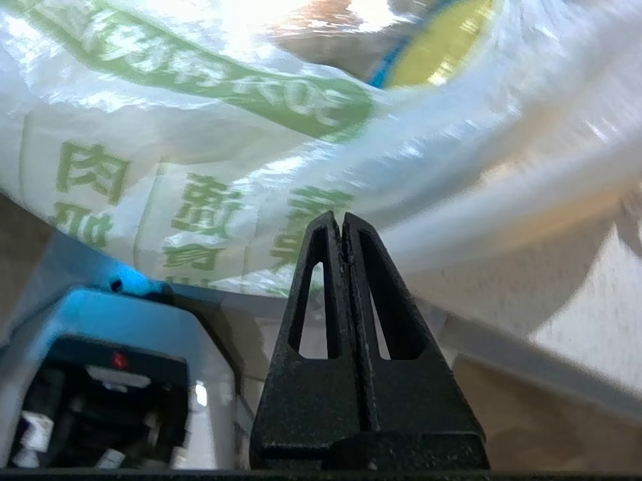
what depth is the bag at pixel (142, 167) at
Round it. Write numbers in words.
Answer: seventeen centimetres
Estimate the camera's range to the spot at pixel (337, 55). Round it. Write numbers in words.
Answer: twenty-six centimetres
Which is the more faraway one, the spot at pixel (454, 161) or the spot at pixel (200, 23)?
Answer: the spot at pixel (200, 23)
What's nearer the camera in this picture, the spot at pixel (414, 180) or the spot at pixel (596, 389)?
Answer: the spot at pixel (414, 180)
Tell which is farther away: the spot at pixel (129, 35) or the spot at pixel (444, 59).
Answer: the spot at pixel (444, 59)
Distance between the bag at pixel (142, 167) and the spot at pixel (129, 35) please
Round it. Write numbers in words.
Answer: five centimetres
